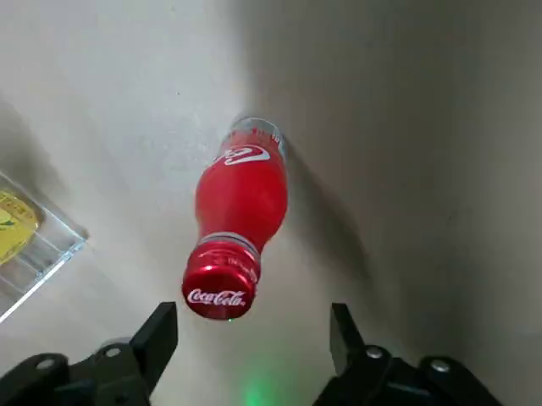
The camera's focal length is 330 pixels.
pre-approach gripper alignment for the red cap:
Left by 0.009 metres, up by 0.035 metres
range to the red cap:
0.116 metres
